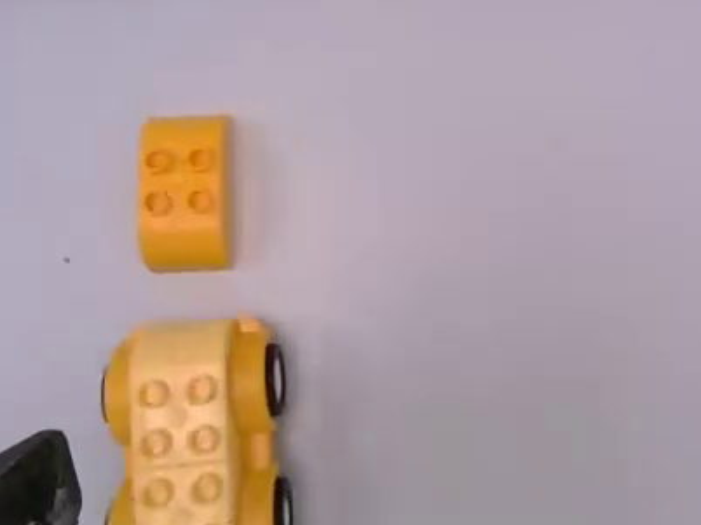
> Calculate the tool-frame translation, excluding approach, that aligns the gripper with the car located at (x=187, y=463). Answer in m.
left: 0.071; down: 0.093
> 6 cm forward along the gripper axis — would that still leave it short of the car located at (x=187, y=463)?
yes
